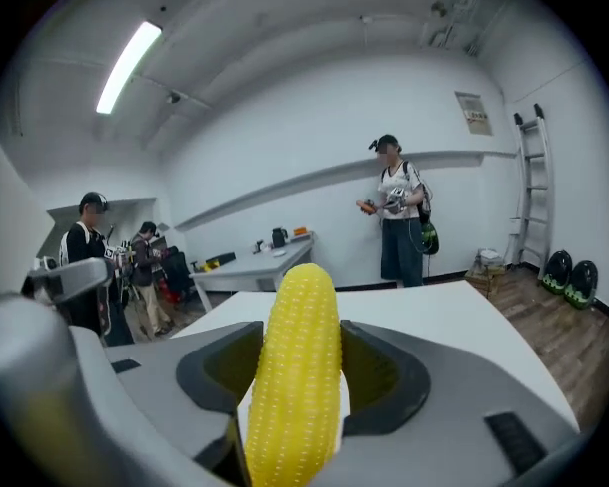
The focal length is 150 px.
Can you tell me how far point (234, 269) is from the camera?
43.04 inches

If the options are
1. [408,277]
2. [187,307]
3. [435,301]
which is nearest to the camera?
[435,301]

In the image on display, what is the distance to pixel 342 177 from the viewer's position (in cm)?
160.5

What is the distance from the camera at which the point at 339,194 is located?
1.66m

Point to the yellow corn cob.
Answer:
(296, 376)

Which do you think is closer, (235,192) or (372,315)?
(372,315)

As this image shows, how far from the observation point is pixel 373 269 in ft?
5.75

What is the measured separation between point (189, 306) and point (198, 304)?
0.714 feet

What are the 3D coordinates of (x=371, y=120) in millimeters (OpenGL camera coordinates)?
(704, 1284, -1259)

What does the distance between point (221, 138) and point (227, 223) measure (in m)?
1.26

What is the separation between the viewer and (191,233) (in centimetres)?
241.8

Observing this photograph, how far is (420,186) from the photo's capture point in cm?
101.7

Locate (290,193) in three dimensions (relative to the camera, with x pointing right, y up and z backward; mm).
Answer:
(-170, 614, -1797)

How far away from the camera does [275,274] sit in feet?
3.11

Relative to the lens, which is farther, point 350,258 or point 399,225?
point 350,258

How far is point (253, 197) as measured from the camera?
1932mm

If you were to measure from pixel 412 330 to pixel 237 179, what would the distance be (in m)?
2.21

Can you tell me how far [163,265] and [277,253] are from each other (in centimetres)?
247.8
